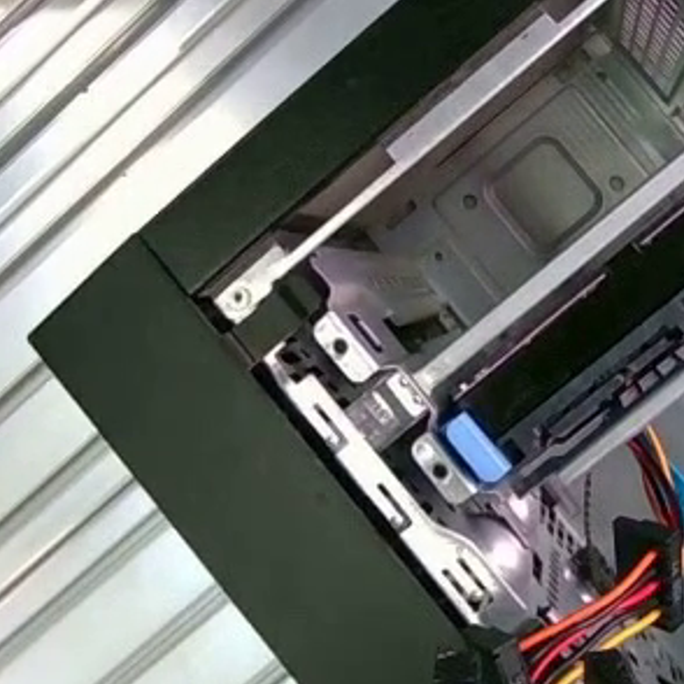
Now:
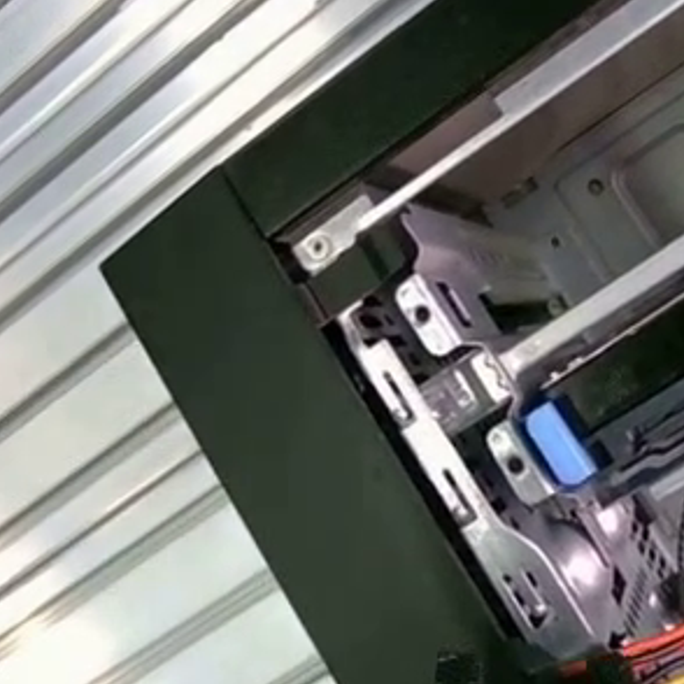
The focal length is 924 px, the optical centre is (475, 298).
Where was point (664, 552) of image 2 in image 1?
[570, 530]
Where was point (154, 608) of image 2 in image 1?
[83, 658]
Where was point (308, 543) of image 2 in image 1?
[261, 568]
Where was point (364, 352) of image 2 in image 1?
[292, 388]
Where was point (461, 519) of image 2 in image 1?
[399, 526]
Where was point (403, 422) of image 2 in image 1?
[336, 446]
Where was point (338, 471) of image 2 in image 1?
[282, 498]
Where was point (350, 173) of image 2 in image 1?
[262, 228]
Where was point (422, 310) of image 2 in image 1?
[339, 343]
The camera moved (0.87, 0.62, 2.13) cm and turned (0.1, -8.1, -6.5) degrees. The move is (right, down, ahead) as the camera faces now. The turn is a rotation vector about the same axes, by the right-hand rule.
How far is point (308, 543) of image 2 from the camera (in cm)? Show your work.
Match in image 1: (261, 568)
Lens distortion: small
Without the rotation = (261, 568) rotated by (-0.1, 8.1, 6.5) degrees = (366, 545)
Disparity in x = 366 - 308 = 58 px
Pixels from centre = 366 - 475 = -109 px
Depth = (focal length * move right - pixels from centre * move ahead) / disparity = (924 * 0.87 - (-109) * 2.13) / 58 = (803.88 - (-232.17)) / 58 = 1036.05 / 58 = 17.9 cm
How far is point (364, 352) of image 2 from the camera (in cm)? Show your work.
Match in image 1: (292, 388)
Lens distortion: small
Without the rotation = (292, 388) rotated by (-0.1, 8.1, 6.5) degrees = (416, 374)
Disparity in x = 416 - 364 = 52 px
Pixels from centre = 416 - 475 = -59 px
Depth = (focal length * move right - pixels from centre * move ahead) / disparity = (924 * 0.87 - (-59) * 2.13) / 52 = (803.88 - (-125.67)) / 52 = 929.55 / 52 = 17.9 cm
